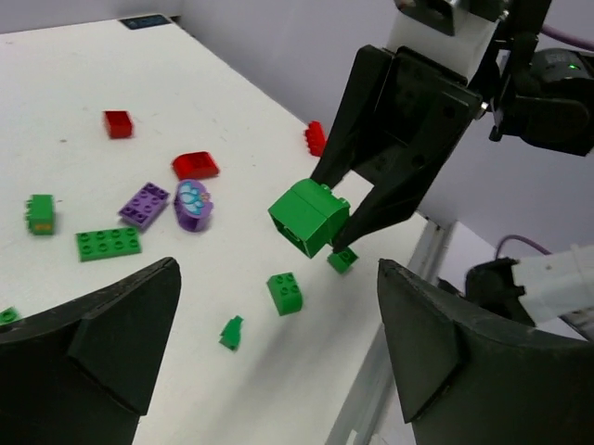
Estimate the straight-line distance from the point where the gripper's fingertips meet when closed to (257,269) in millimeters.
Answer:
334

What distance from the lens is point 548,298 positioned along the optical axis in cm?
39.9

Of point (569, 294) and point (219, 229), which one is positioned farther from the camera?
point (219, 229)

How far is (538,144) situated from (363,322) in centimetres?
30.9

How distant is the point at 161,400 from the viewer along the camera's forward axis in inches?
13.58

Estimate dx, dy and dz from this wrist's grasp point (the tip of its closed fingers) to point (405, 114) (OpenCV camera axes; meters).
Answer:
(0.083, -0.092, 0.095)

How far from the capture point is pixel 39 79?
514mm

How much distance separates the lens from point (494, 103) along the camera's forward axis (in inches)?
11.57

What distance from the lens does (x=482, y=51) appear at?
21.3 centimetres

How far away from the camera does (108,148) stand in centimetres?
49.4

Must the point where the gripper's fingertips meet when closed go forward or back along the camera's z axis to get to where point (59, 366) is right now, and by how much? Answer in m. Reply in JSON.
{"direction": "back", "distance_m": 0.076}

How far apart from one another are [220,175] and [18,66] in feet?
1.05

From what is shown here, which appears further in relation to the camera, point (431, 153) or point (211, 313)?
point (211, 313)

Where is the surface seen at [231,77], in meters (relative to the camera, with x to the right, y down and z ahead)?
(-0.116, -0.296, 0.723)

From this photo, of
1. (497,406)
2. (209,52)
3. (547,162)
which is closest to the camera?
(497,406)

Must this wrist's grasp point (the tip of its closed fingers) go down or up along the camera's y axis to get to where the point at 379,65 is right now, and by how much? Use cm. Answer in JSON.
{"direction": "up", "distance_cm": 11.7}

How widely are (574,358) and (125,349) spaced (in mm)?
101

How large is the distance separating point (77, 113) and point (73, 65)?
0.11m

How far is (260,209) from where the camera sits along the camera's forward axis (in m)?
0.55

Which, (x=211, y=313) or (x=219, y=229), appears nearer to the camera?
(x=211, y=313)

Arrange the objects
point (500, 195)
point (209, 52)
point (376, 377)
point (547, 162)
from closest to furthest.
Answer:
point (376, 377) → point (547, 162) → point (500, 195) → point (209, 52)

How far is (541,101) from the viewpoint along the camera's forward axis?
0.26 metres

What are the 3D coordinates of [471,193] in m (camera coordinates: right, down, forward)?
(0.350, -0.063, 0.697)

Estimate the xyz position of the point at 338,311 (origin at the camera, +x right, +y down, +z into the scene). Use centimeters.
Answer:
(6.5, 11.6, 49.3)

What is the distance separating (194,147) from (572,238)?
67.9 centimetres

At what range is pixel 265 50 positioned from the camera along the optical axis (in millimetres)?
752

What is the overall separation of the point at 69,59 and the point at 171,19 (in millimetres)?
320
